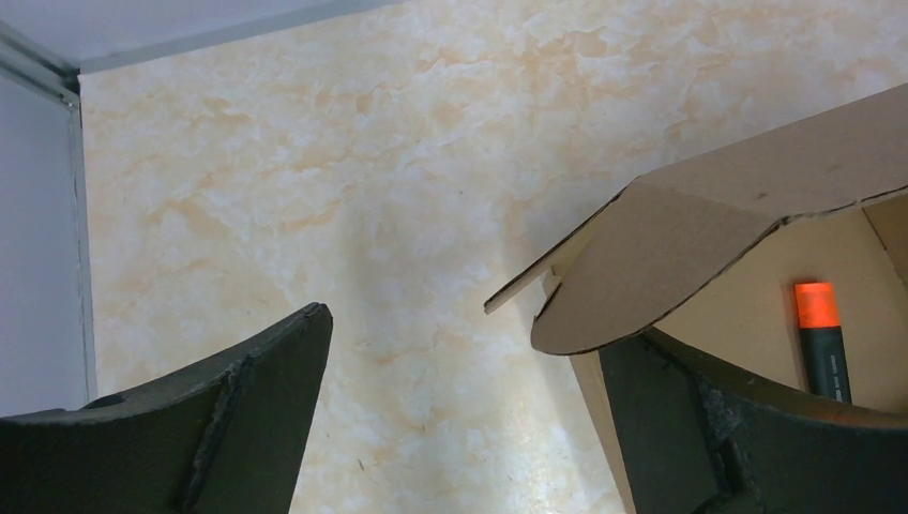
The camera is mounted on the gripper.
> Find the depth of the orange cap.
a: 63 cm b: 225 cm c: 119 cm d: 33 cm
d
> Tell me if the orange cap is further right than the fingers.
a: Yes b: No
a
